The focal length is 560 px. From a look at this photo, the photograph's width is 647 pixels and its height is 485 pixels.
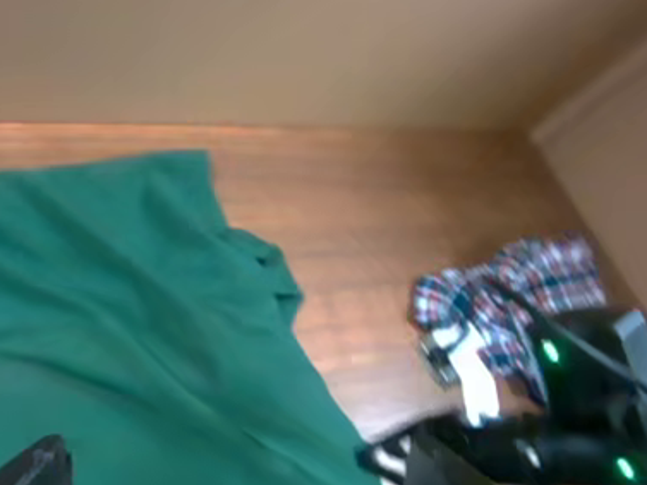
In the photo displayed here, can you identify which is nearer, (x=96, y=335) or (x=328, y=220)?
(x=96, y=335)

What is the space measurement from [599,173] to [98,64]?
0.845 metres

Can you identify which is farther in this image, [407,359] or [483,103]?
[483,103]

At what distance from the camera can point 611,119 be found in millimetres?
1019

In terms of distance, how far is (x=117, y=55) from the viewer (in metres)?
0.627

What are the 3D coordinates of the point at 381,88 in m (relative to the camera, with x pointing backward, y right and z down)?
(-0.862, 0.083, -0.230)

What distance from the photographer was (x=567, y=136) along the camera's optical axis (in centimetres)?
108.5

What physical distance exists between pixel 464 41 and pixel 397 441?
591 millimetres

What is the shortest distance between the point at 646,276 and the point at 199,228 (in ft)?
2.450

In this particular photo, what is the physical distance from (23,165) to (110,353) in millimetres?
261

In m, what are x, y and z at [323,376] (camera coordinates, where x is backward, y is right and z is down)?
(-0.649, -0.001, 0.156)

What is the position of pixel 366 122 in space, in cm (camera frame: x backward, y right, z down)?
(-92.5, 6.5, -19.3)

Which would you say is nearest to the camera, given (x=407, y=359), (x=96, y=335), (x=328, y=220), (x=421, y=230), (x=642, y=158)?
(x=96, y=335)

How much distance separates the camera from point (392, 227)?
0.837 m

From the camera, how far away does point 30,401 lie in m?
0.490

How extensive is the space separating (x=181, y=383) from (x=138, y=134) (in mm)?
348

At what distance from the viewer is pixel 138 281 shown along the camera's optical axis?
1.986 feet

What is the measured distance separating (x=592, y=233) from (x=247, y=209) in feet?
2.115

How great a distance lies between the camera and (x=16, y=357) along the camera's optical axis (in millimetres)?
506

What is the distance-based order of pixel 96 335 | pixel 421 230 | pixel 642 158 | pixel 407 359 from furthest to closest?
pixel 642 158 → pixel 421 230 → pixel 407 359 → pixel 96 335

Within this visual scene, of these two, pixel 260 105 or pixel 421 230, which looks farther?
pixel 421 230

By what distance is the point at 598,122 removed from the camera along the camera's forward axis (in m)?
1.038

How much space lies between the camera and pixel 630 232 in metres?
1.004
